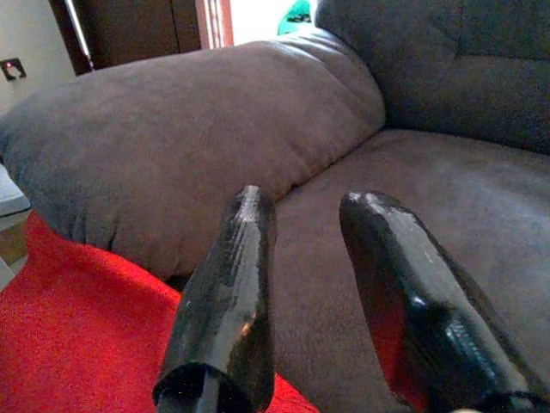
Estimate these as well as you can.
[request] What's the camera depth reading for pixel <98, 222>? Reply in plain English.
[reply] The distance from the camera to pixel <98, 222> is 29.6 cm.
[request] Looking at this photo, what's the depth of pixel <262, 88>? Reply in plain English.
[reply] Measured from the camera, pixel <262, 88> is 43.9 cm away.
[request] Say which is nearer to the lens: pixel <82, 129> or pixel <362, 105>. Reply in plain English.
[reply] Of pixel <82, 129> and pixel <362, 105>, the lower depth value goes to pixel <82, 129>.
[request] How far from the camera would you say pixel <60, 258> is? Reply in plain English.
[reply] Along the camera's viewing axis, pixel <60, 258> is 32.9 cm out.
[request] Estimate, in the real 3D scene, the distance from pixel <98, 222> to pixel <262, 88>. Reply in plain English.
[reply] distance from pixel <98, 222> to pixel <262, 88> is roughly 25.5 cm
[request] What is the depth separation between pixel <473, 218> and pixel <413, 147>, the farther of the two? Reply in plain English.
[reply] Depth-wise, pixel <413, 147> exceeds pixel <473, 218> by 15.4 cm.
